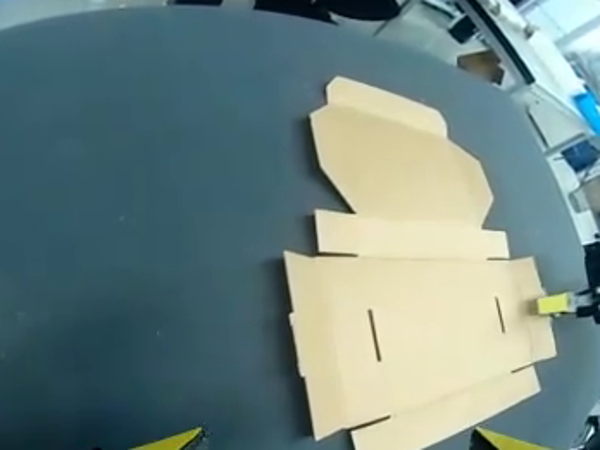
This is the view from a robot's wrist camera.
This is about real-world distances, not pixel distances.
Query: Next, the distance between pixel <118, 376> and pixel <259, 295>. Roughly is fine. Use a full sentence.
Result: Measured point to point, pixel <118, 376> and pixel <259, 295> are 12 centimeters apart.
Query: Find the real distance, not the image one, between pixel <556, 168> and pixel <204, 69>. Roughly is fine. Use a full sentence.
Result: Going straight from pixel <556, 168> to pixel <204, 69> covers 347 centimeters.
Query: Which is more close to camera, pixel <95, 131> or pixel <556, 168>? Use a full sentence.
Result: Comparing pixel <95, 131> with pixel <556, 168>, the nearer to the camera is pixel <95, 131>.
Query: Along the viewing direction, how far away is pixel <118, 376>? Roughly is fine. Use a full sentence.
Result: Pixel <118, 376> sits 19 centimeters from the camera.
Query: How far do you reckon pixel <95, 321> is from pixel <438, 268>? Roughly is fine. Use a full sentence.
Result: Going straight from pixel <95, 321> to pixel <438, 268> covers 32 centimeters.
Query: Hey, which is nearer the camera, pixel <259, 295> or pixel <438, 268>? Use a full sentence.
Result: Comparing how far pixel <259, 295> and pixel <438, 268> are from the camera, the nearer is pixel <259, 295>.
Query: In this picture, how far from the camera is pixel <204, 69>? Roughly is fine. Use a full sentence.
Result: From the viewpoint of this photo, pixel <204, 69> is 33 centimeters away.
